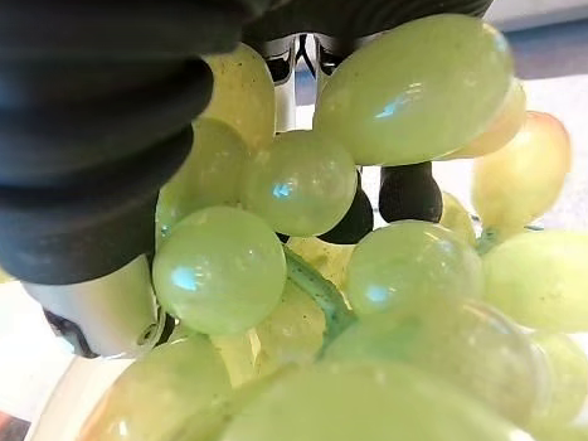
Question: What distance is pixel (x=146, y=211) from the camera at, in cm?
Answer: 6.6

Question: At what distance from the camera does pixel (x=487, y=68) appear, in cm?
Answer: 7.6

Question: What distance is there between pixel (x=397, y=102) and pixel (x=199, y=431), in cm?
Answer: 9.0

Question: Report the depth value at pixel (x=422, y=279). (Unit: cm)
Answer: 8.4

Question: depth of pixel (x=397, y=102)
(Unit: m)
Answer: 0.077

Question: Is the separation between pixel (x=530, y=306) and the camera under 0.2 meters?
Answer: yes

